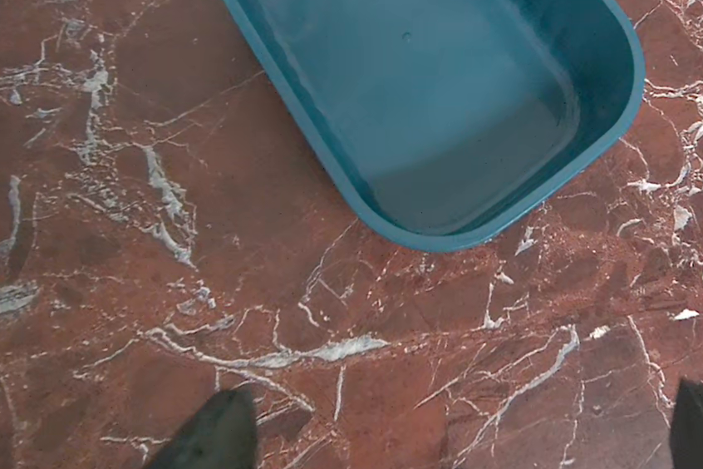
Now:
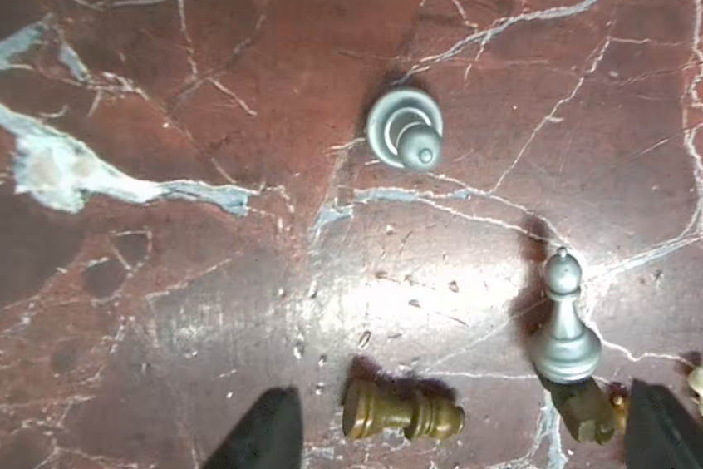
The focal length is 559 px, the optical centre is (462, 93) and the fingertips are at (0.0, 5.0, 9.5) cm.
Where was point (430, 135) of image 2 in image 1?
out of view
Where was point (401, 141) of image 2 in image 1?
out of view
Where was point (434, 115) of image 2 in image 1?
out of view
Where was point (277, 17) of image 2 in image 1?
[357, 464]
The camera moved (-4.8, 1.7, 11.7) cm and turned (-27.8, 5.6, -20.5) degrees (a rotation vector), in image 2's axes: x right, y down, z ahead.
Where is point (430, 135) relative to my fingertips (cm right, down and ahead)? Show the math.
Same point in image 1: out of view, so can't triangulate
Estimated depth ≈ 17.9 cm
Right of the camera = (x − centre x) × depth ÷ focal length = (430 − 462) × 17.9 ÷ 559 = -1.0 cm
Down from the camera = (y − centre y) × depth ÷ focal length = (135 − 93) × 17.9 ÷ 559 = 1.3 cm
From the fingertips = (right, down, depth) − fingertips = (-1.0, 1.3, 17.9) − (0.0, 5.0, 9.5) = (-1.0, -3.7, 8.4) cm
Would closing now pinch that exact spot? no
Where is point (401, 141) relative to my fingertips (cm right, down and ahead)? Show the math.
Same point in image 1: out of view, so can't triangulate
Estimated depth ≈ 17.9 cm
Right of the camera = (x − centre x) × depth ÷ focal length = (401 − 462) × 17.9 ÷ 559 = -2.0 cm
Down from the camera = (y − centre y) × depth ÷ focal length = (141 − 93) × 17.9 ÷ 559 = 1.5 cm
From the fingertips = (right, down, depth) − fingertips = (-2.0, 1.5, 17.9) − (0.0, 5.0, 9.5) = (-2.0, -3.5, 8.4) cm
Would closing now pinch that exact spot? no
